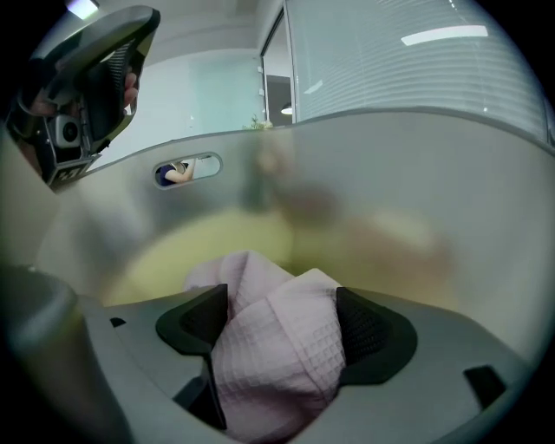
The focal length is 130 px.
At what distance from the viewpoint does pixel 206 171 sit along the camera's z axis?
159.5 centimetres

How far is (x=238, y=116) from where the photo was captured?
1385mm

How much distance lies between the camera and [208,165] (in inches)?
61.60

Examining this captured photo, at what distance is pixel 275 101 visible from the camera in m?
1.704

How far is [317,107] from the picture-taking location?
1.805 ft

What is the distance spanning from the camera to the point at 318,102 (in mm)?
531

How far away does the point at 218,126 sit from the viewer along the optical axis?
1.380 meters

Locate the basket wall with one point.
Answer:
[365, 173]

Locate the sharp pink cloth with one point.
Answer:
(278, 347)
